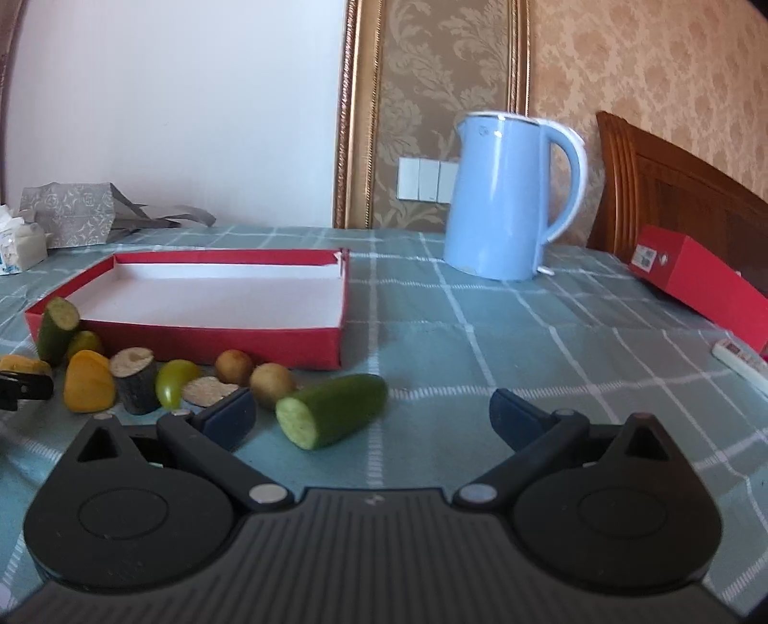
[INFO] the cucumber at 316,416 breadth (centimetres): 3.3
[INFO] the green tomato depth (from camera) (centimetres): 19.4
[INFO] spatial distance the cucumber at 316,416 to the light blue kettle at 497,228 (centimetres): 38.1
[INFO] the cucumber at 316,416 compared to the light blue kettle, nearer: cucumber
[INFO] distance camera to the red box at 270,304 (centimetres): 35.2
